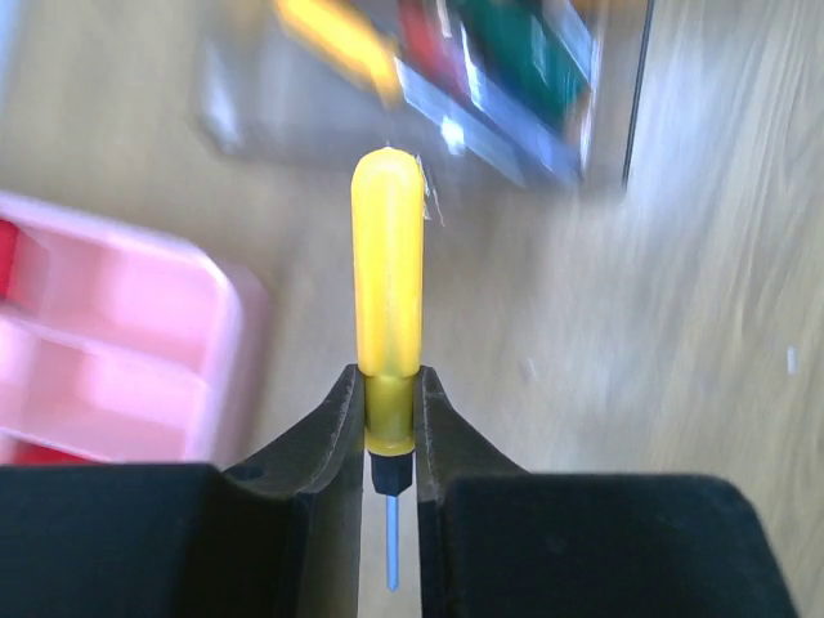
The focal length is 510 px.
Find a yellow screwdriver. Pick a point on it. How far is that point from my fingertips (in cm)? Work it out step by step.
Where the fingertips would meet: at (393, 378), depth ~ 14.9 cm
Yellow screwdriver: at (388, 180), depth ~ 10.8 cm
Ahead = object depth - fingertip depth = 10.8 - 14.9 = -4.1 cm
Right of the fingertips ~ 0.1 cm
Down from the fingertips ~ -4.7 cm
Total distance = sqrt(ahead**2 + right**2 + down**2) = sqrt((-4.1)**2 + 0.1**2 + (-4.7)**2) = 6.2 cm
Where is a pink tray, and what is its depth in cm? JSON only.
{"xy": [133, 334], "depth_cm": 32.5}
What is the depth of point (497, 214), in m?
0.313
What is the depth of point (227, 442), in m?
0.321
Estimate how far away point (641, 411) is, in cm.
31.8
